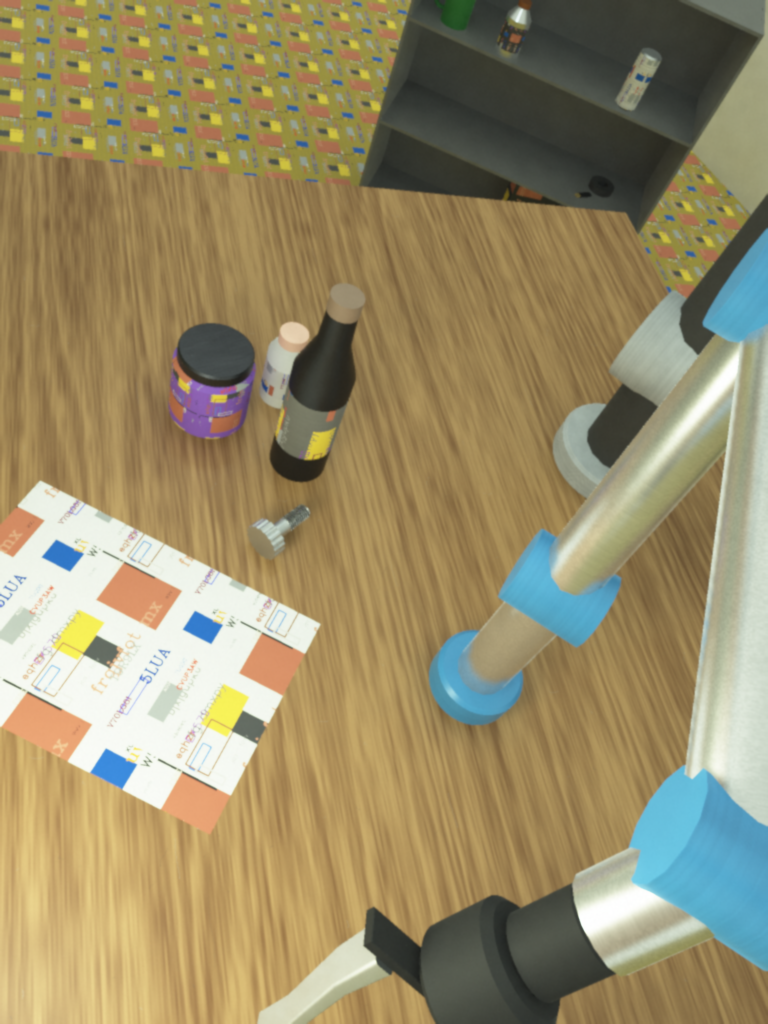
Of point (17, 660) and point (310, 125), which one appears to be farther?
point (310, 125)

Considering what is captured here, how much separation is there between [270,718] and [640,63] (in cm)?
191.5

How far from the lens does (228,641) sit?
29.46 inches

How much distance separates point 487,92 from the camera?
7.802 feet

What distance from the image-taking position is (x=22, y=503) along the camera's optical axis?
76.8cm

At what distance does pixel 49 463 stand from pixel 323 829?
0.426 metres

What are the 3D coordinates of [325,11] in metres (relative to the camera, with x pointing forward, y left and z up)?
(3.080, 0.216, 1.852)

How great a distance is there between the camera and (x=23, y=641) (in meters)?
0.699

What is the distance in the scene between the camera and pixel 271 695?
0.732 m

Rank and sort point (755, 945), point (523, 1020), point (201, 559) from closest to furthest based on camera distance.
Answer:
1. point (755, 945)
2. point (523, 1020)
3. point (201, 559)

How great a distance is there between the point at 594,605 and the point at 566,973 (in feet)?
0.865

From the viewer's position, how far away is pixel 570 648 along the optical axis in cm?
84.3

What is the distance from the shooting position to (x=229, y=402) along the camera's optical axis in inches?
32.24

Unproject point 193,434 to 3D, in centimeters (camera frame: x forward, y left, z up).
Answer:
(85.4, 19.5, 7.9)

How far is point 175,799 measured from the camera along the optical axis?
66.3 cm

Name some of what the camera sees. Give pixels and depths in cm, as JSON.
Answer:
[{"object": "bottle", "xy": [281, 362], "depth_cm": 85.8}]

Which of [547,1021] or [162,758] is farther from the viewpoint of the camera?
[162,758]

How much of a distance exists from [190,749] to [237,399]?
33.6 centimetres
